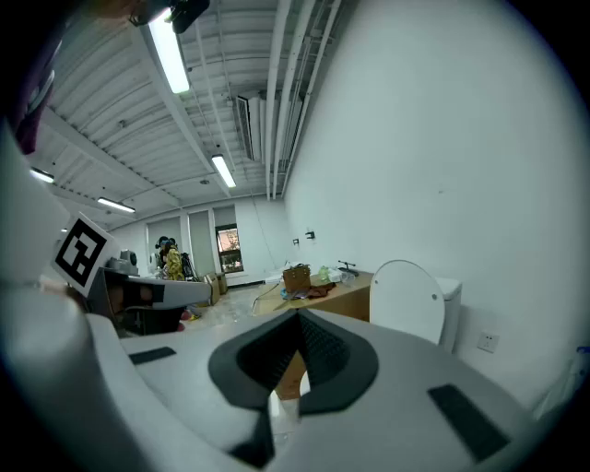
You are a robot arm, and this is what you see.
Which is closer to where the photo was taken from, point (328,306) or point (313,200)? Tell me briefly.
Looks like point (328,306).
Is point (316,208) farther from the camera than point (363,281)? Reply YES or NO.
YES.
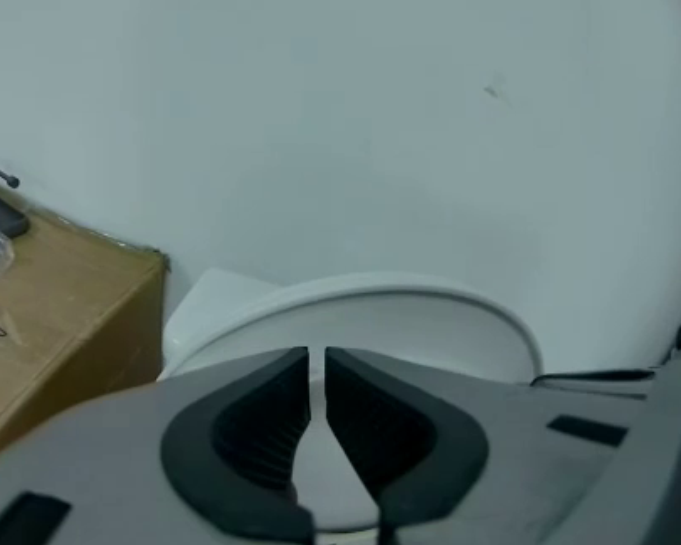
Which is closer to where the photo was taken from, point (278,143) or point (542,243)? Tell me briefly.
Looks like point (278,143).
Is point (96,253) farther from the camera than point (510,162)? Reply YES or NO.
NO.
